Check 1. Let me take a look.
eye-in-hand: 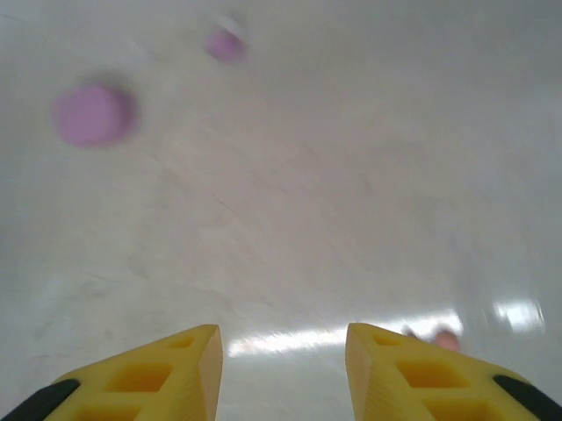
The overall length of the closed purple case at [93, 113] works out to 6.1 centimeters.
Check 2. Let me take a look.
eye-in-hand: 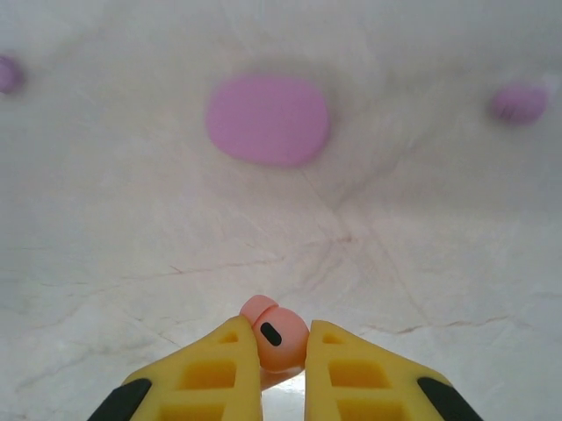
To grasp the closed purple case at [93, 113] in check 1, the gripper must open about 4.3 centimeters.
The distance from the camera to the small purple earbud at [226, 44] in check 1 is 22.6 centimeters.
